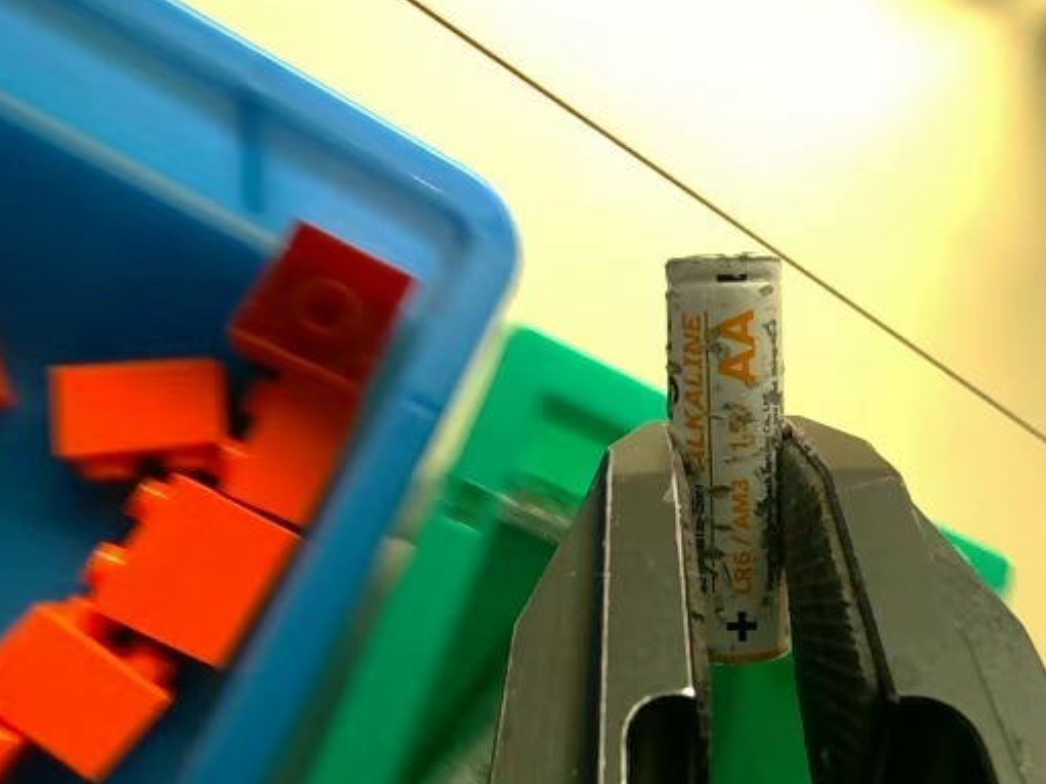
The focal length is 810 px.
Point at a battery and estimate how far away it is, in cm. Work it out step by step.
Location: (723, 297)
Opposite edges: (721, 256), (732, 661)
Apparent size = sqrt((732 - 721)^2 + (661 - 256)^2) = 405 px
Physical size: about 4.6 cm
Depth = focal length * physical size / apparent size = 810 * 4.6 / 405 = 9.2 cm
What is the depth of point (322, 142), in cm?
15.1
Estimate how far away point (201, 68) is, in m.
0.14
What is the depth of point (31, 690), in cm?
14.4
